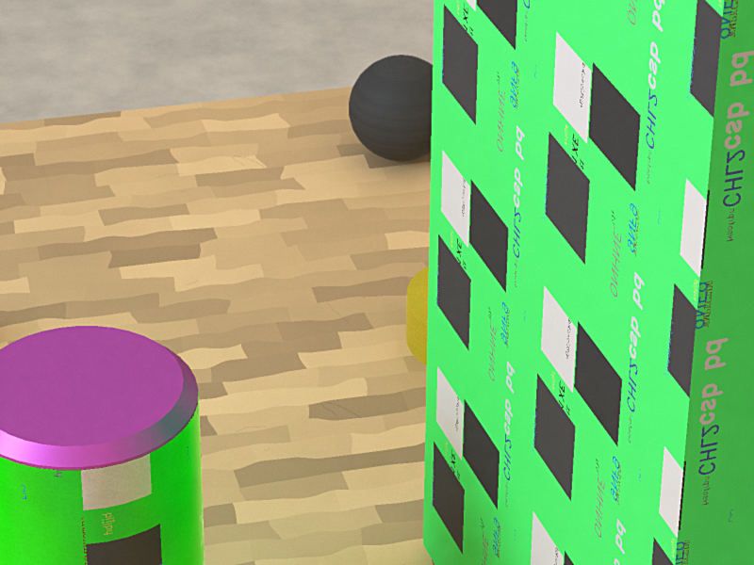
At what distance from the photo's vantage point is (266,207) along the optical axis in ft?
3.45

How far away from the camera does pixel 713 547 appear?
66.9 cm

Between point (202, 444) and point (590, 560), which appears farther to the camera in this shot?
point (202, 444)

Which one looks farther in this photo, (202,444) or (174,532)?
(202,444)

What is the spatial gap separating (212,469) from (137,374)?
6.70 inches

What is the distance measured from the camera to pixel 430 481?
85.3 centimetres

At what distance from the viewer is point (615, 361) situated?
2.235 feet

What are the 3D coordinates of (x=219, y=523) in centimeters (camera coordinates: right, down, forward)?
(-5.2, 8.0, 88.3)

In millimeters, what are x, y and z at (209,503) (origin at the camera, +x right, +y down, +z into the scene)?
(-56, 74, 892)

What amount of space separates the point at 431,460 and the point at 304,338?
139mm

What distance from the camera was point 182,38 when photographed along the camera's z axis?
2.84 metres

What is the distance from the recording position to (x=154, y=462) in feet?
2.37

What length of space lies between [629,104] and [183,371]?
0.17m

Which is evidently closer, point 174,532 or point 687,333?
point 687,333

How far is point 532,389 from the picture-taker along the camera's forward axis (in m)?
0.75

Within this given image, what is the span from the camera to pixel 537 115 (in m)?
0.70

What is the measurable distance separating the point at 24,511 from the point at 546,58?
187mm
